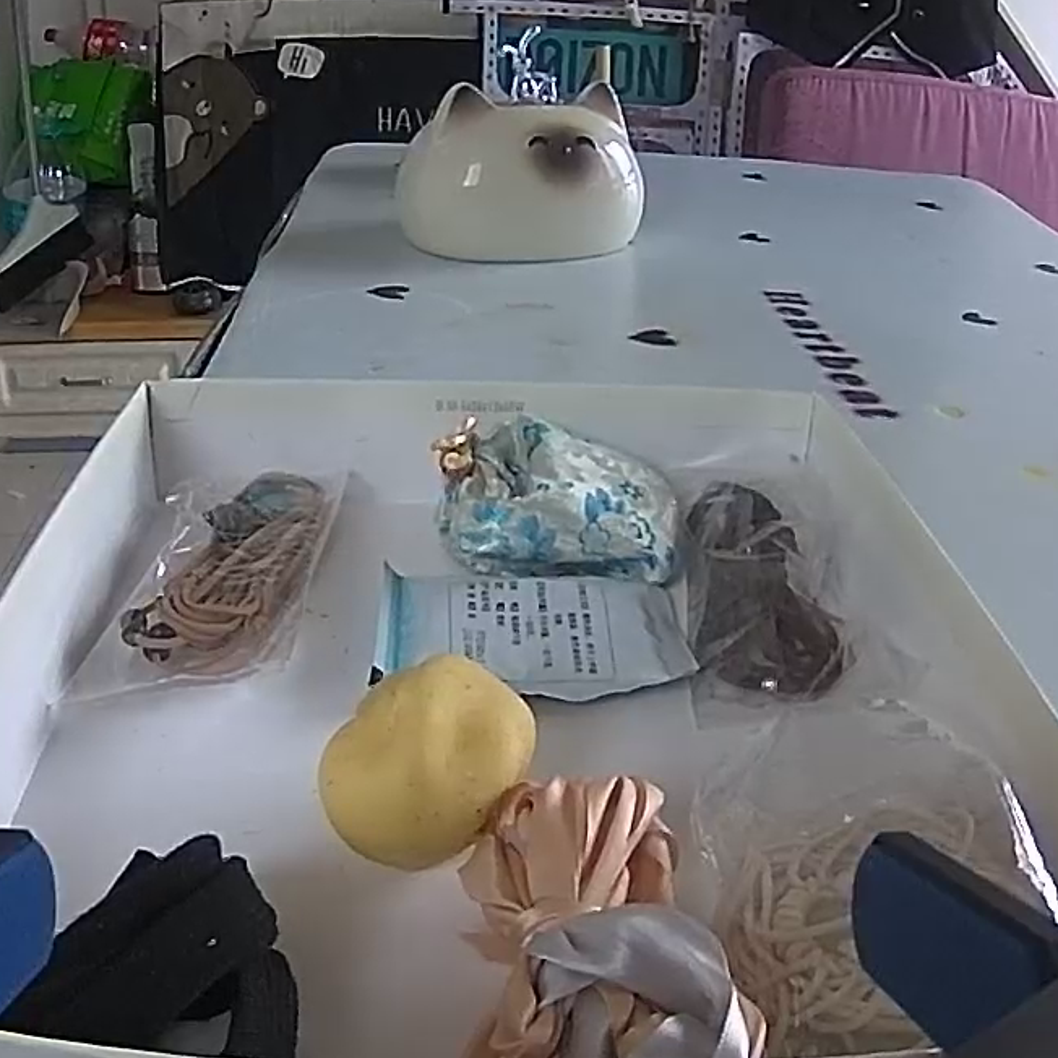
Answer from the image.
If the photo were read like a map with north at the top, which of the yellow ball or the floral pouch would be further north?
The floral pouch.
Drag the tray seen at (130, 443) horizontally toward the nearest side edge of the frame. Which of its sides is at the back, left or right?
Right.
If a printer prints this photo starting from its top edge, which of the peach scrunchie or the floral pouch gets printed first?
The floral pouch.
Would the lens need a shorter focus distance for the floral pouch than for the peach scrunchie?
No.
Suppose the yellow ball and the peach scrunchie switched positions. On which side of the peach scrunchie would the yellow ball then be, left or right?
Right.
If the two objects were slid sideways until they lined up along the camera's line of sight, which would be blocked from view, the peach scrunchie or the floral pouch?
The floral pouch.
